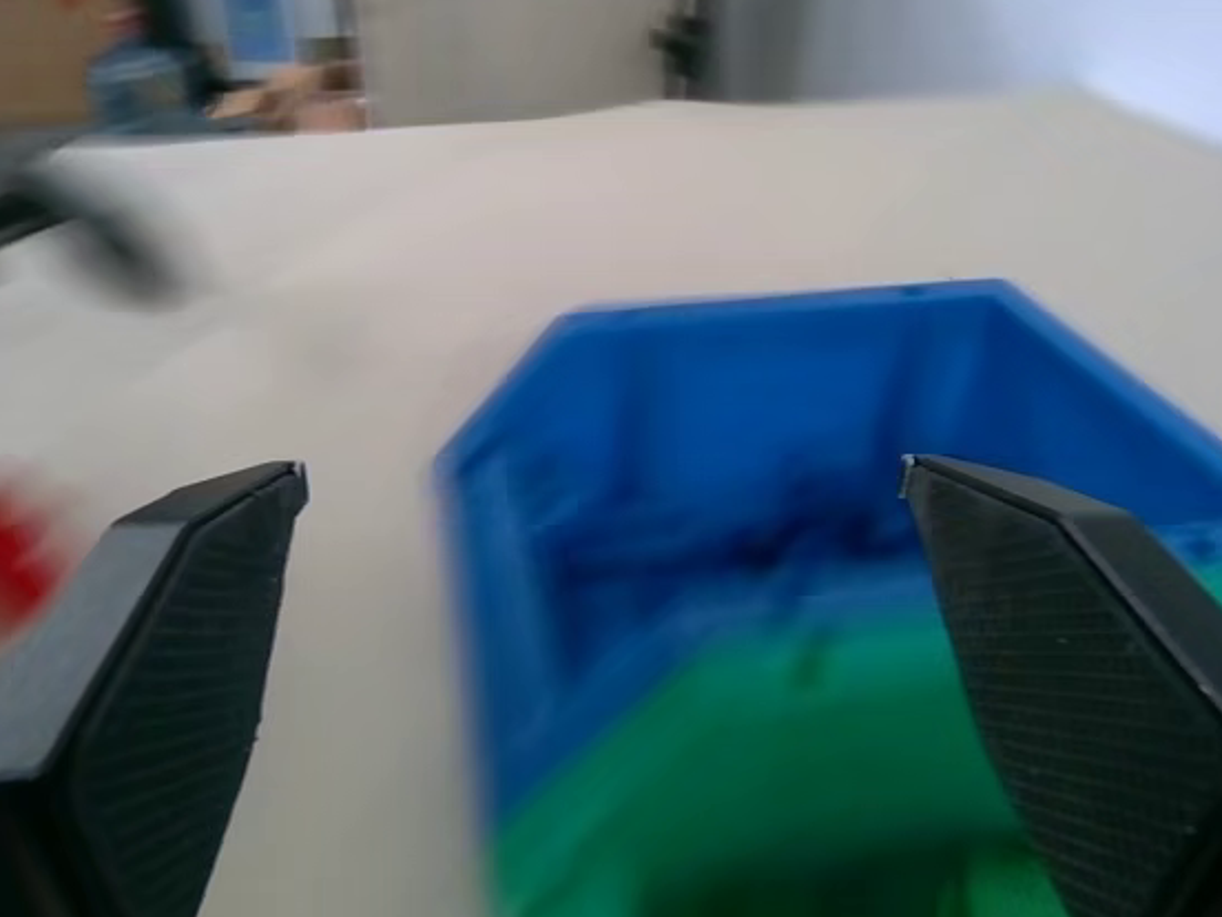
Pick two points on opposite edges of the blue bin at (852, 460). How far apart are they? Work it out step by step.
Physical size ~ 18.6 cm
Edges: (459, 593), (1122, 369)
Size in pixels = sqrt((1122 - 459)**2 + (593 - 369)**2) = 700 px
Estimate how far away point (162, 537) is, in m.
0.072
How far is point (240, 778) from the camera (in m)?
0.080
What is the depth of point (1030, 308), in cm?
26.0
